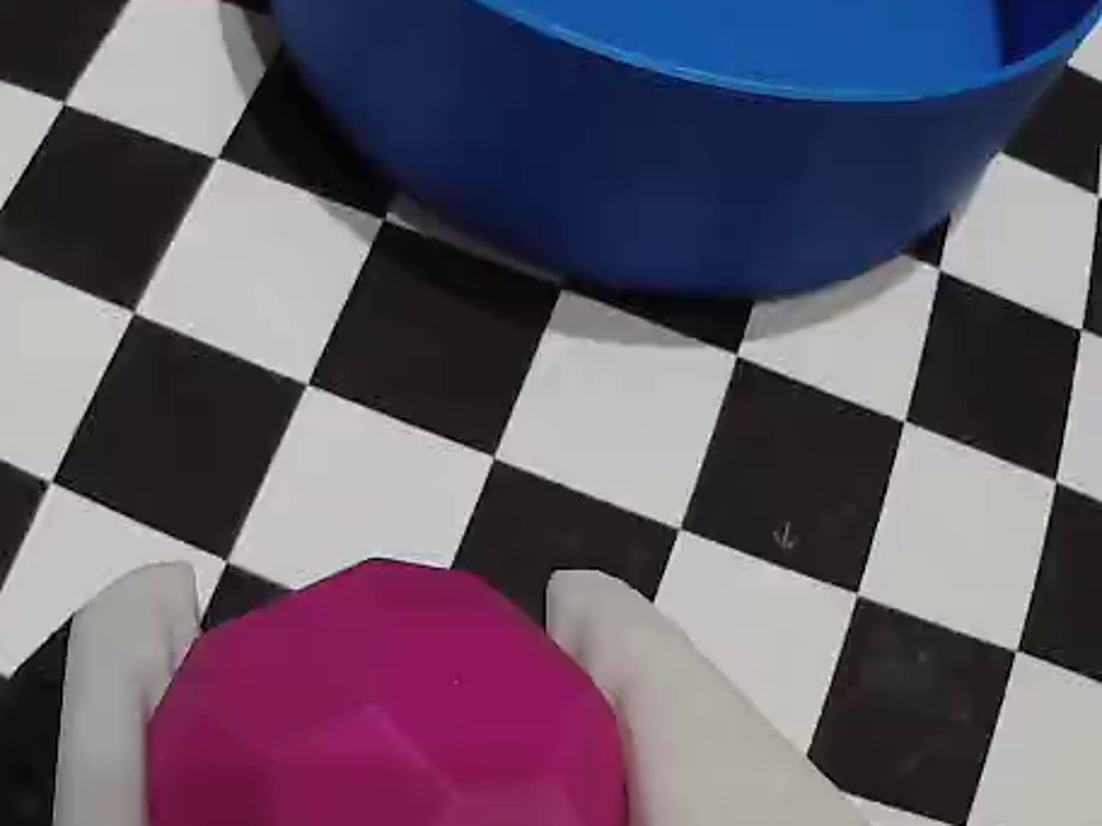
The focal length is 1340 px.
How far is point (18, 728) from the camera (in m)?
0.092
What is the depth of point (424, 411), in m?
0.135
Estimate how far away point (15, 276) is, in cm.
13.8
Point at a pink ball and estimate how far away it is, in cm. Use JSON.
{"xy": [385, 788], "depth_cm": 7.5}
